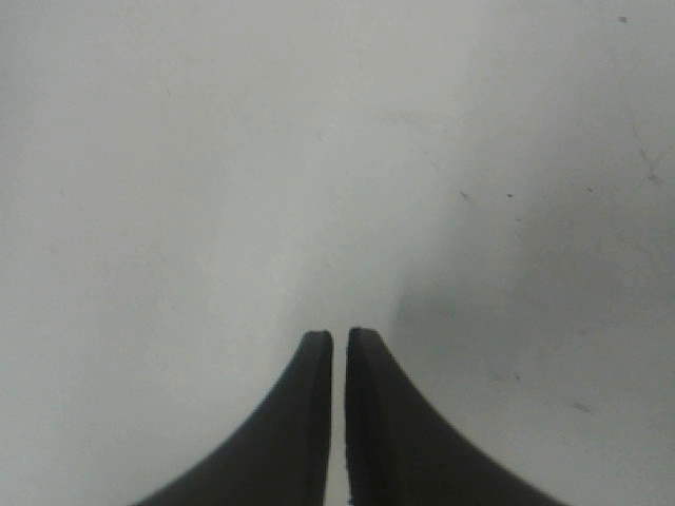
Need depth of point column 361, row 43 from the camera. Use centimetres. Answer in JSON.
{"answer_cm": 19.3}
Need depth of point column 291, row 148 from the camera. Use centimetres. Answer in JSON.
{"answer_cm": 19.6}
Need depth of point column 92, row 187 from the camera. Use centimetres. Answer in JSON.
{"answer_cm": 20.8}
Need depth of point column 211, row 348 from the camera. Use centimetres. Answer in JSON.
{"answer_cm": 19.8}
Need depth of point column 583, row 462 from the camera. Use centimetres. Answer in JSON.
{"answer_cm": 17.6}
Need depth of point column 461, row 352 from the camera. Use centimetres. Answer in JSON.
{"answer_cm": 18.3}
